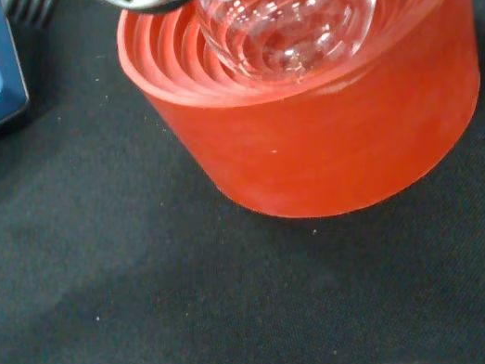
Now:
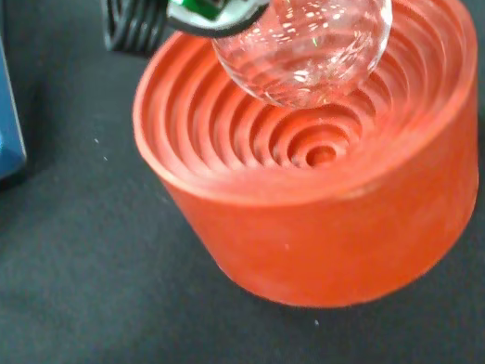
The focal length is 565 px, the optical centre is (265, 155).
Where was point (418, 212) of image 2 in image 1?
[409, 105]
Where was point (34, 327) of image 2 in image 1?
[43, 256]
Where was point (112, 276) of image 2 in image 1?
[116, 204]
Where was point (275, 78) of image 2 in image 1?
moved
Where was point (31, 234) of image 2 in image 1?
[38, 171]
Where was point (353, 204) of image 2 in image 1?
[337, 96]
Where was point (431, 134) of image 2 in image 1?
[415, 15]
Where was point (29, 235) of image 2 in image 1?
[35, 173]
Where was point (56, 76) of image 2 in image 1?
[56, 22]
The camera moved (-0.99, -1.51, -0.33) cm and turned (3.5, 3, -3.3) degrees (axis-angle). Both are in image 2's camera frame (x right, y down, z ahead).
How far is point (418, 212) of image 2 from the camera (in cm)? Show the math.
Match in image 1: (409, 105)
Lens distortion: small
With the camera's turn undone = (409, 105) rotated by (-3.5, -3, 3.3) degrees = (379, 147)
Shift in y = 147 − 212 = -65 px
Pixels from centre = 147 − 155 = -8 px
Depth = (focal length × move down − pixels from centre × move ahead) / shift = (565 × (-1.51) − (-8) × (-0.33)) / (-65) = (-853.15 − 2.64) / (-65) = -855.79 / (-65) = 13.2 cm
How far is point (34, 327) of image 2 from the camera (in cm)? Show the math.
Match in image 1: (43, 256)
Lens distortion: small
With the camera's turn undone = (43, 256) rotated by (-3.5, -3, 3.3) degrees = (-2, 280)
Shift in y = 280 − 327 = -47 px
Pixels from centre = 280 − 155 = 125 px
Depth = (focal length × move down − pixels from centre × move ahead) / shift = (565 × (-1.51) − 125 × (-0.33)) / (-47) = (-853.15 − (-41.25)) / (-47) = -811.9 / (-47) = 17.3 cm
